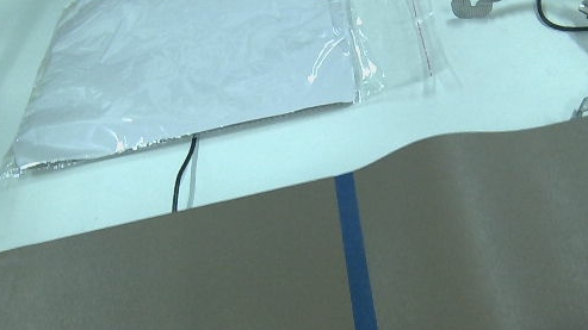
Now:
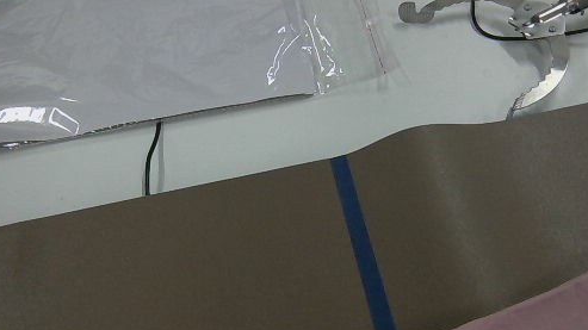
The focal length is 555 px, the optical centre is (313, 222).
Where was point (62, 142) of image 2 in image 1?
[102, 160]
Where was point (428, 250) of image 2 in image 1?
[437, 286]
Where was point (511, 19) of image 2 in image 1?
[582, 6]
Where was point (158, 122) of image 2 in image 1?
[193, 137]
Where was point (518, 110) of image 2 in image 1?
[586, 111]
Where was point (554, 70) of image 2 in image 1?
out of view
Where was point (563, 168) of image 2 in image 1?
out of view
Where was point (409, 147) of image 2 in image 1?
[425, 160]
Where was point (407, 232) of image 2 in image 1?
[413, 263]
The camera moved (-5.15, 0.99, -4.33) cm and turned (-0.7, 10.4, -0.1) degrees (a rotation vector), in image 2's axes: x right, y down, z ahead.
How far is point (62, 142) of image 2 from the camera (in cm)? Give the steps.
Same point in image 1: (102, 160)
Lens distortion: small
Without the rotation = (102, 160) rotated by (0.7, -10.4, 0.1) degrees = (-24, 147)
Shift in x = -24 - 62 = -86 px
Pixels from centre = -24 - 313 = -337 px
Depth = (focal length · move right - pixels from centre · move ahead) / shift = (555 · (-5.15) - (-337) · (-4.33)) / (-86) = (-2858.25 - 1459.21) / (-86) = -4317.46 / (-86) = 50.2 cm
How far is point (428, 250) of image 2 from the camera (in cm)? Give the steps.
Same point in image 1: (437, 286)
Lens distortion: small
Without the rotation = (437, 286) rotated by (0.7, -10.4, 0.1) degrees = (334, 278)
Shift in x = 334 - 428 = -94 px
Pixels from centre = 334 - 313 = 21 px
Depth = (focal length · move right - pixels from centre · move ahead) / shift = (555 · (-5.15) - 21 · (-4.33)) / (-94) = (-2858.25 - (-90.93)) / (-94) = -2767.32 / (-94) = 29.4 cm
